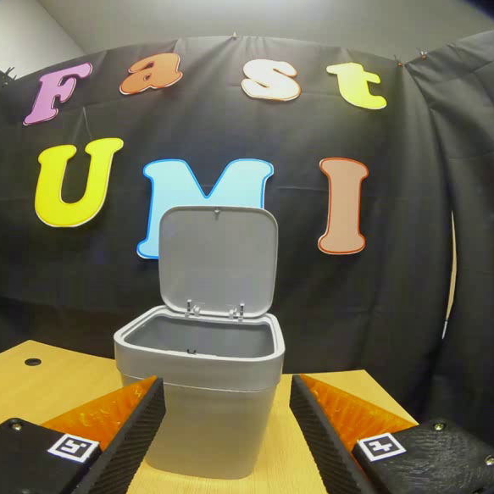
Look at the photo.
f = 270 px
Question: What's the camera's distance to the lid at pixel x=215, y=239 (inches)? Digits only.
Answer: 16.8

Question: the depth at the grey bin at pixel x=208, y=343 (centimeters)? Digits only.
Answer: 46.5

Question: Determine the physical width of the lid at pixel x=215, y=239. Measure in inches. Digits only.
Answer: 7.6

